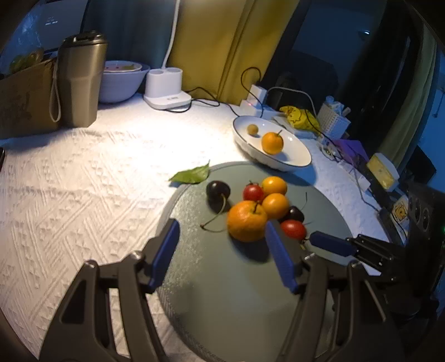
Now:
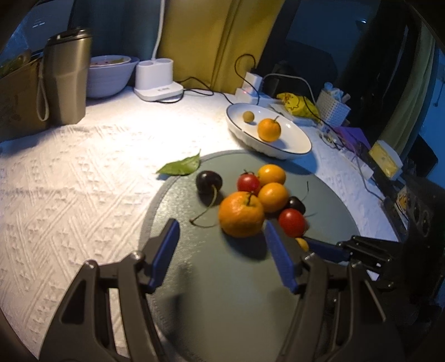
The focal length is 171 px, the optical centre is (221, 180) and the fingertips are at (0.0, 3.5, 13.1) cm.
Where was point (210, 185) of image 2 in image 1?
[219, 194]
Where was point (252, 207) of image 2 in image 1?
[258, 214]
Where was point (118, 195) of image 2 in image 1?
[132, 200]
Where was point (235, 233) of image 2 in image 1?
[242, 238]
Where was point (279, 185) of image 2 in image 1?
[281, 195]
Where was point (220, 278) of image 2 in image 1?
[227, 278]
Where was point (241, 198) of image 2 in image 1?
[248, 207]
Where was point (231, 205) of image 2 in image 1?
[239, 212]
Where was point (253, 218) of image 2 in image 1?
[258, 224]
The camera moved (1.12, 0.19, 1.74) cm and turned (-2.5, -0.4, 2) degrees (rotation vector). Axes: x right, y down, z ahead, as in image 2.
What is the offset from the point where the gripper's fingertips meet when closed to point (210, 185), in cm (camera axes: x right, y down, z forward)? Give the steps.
Same point in image 1: (219, 194)
Lens distortion: small
Corrected for the turn = (219, 194) rotated by (2.5, 0.4, -2) degrees = (221, 187)
Shift in x = 221 − 210 = 11 px
Pixels from centre = 221 − 221 = 0 px
Depth = (focal length × move right − pixels from centre × move ahead) ÷ shift = (171 × 1.12 − 0 × 1.74) ÷ 11 = (191.52 − 0) ÷ 11 = 191.52 ÷ 11 = 17.4 cm
Right of the camera = (x − centre x) × depth ÷ focal length = (210 − 221) × 17.4 ÷ 171 = -1.1 cm
Down from the camera = (y − centre y) × depth ÷ focal length = (185 − 180) × 17.4 ÷ 171 = 0.5 cm
From the fingertips = (right, down, depth) − fingertips = (-1.1, 0.5, 17.4) − (0.0, 3.5, 13.1) = (-1.1, -3.0, 4.3) cm
Would closing now pinch that exact spot? no
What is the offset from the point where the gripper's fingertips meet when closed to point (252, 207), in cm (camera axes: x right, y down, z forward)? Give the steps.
Same point in image 1: (258, 214)
Lens distortion: small
Corrected for the turn = (258, 214) rotated by (2.5, 0.4, -2) degrees = (260, 205)
Shift in x = 260 − 252 = 8 px, too small to triangulate
Depth ≈ 14.5 cm
Right of the camera = (x − centre x) × depth ÷ focal length = (252 − 221) × 14.5 ÷ 171 = 2.6 cm
Down from the camera = (y − centre y) × depth ÷ focal length = (207 − 180) × 14.5 ÷ 171 = 2.3 cm
From the fingertips = (right, down, depth) − fingertips = (2.6, 2.3, 14.5) − (0.0, 3.5, 13.1) = (2.6, -1.2, 1.4) cm
Would closing now pinch that exact spot? no
